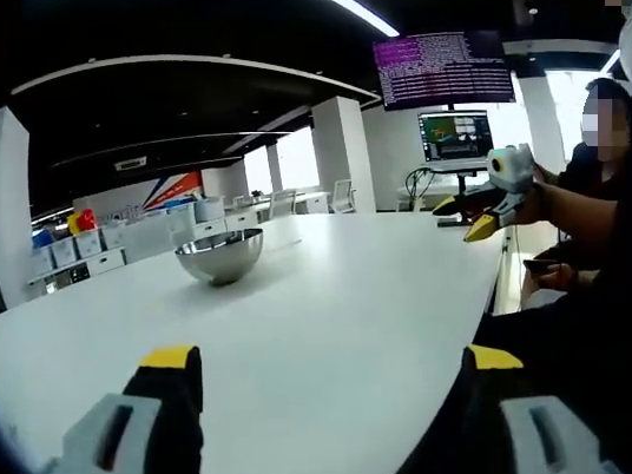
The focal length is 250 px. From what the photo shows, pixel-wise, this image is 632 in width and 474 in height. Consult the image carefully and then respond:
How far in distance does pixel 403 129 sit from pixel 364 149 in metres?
0.917

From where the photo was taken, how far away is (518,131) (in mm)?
2845

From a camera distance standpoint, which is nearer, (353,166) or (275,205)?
(275,205)

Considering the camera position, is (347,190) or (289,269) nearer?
(289,269)

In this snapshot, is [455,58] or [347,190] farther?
[347,190]

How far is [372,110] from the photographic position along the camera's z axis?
15.736 feet

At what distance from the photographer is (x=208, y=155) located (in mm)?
6105

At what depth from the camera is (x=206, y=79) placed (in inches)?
109.48

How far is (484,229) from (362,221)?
661 millimetres

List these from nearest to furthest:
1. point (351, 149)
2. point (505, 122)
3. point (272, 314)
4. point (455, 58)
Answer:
point (272, 314), point (455, 58), point (505, 122), point (351, 149)

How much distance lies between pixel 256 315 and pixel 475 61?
3.892 ft

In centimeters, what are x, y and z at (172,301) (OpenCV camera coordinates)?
(-29.5, 13.1, 43.7)

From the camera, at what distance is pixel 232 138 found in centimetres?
568.4

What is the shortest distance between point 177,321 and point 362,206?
4609mm

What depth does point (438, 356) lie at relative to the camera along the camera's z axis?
0.194 m

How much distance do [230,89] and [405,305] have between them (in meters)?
4.137

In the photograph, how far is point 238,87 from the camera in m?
3.323

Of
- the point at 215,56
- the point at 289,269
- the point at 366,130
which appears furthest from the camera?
the point at 366,130

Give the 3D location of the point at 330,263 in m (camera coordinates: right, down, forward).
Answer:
(0.031, 0.056, 0.525)

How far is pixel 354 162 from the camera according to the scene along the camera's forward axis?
4.531m

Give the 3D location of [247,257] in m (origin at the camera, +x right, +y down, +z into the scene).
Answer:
(-0.132, 0.040, 0.464)

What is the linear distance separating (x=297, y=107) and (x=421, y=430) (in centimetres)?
549.9

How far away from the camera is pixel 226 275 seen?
1.496 feet
